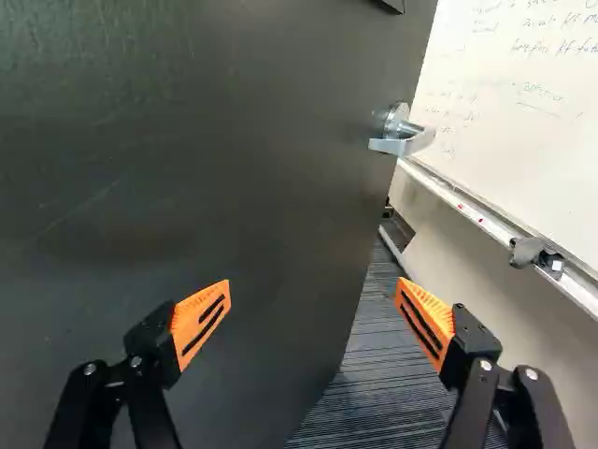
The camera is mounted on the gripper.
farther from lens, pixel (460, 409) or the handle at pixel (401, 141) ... the handle at pixel (401, 141)
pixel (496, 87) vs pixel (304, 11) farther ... pixel (496, 87)
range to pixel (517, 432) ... 9 centimeters
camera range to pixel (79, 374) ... 10 centimeters
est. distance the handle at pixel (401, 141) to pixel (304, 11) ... 21 centimeters
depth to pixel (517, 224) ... 72 centimeters
